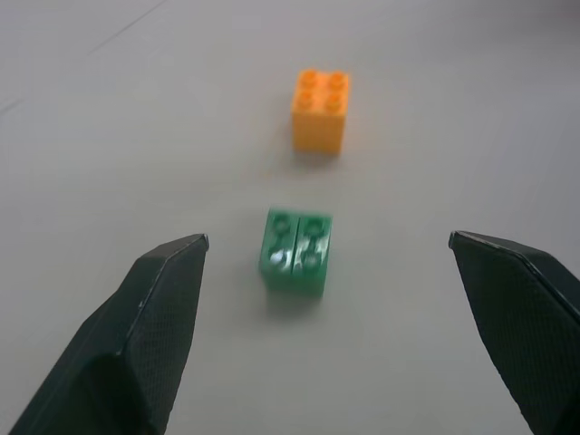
I'm trying to tell which is farther from the camera, the surface at <525, 307> or the surface at <295, 182>. Looks like the surface at <295, 182>.
Seen from the camera, which is farther off, the surface at <313, 131> or the surface at <135, 298>? That's the surface at <313, 131>.
how far past the surface at <518, 292> is the surface at <270, 147>, depth-wise
I need it in cm. A rough figure will do. 15cm.
What's the distance from my viewpoint to the surface at <173, 269>? I need it in cm. A rough figure will do. The camera is 7cm from the surface at <173, 269>.
distance from the surface at <518, 292> to the surface at <135, 298>? I need it in cm. A rough figure will do. The distance is about 7cm.
